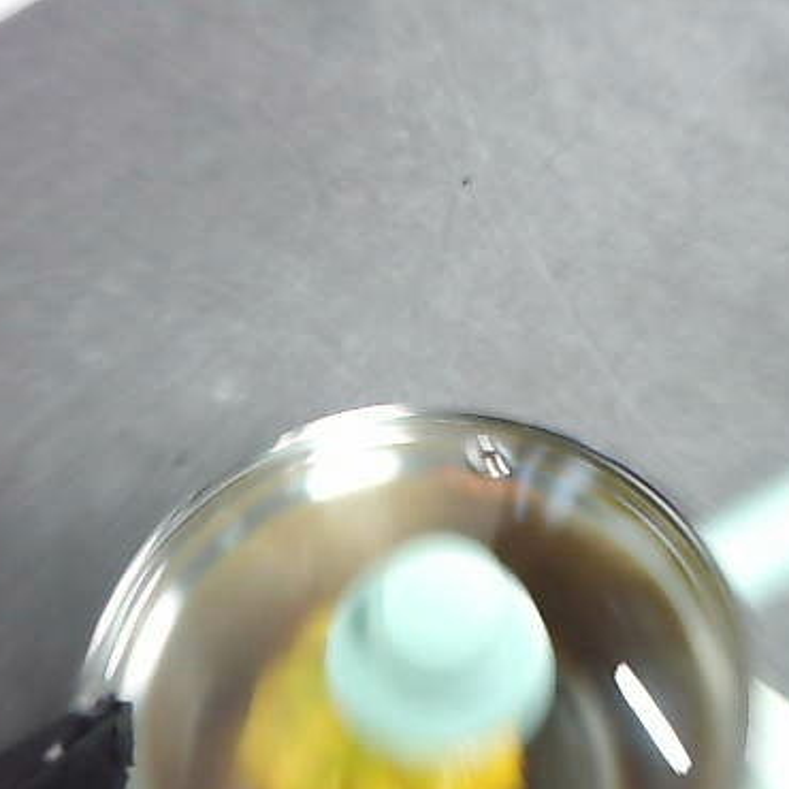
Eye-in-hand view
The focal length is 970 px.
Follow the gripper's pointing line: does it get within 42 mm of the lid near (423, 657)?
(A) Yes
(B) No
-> A
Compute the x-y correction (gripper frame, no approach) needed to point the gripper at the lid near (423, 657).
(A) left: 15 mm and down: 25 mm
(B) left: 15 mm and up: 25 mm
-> A
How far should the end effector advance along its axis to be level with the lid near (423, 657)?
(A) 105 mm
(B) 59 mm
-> B
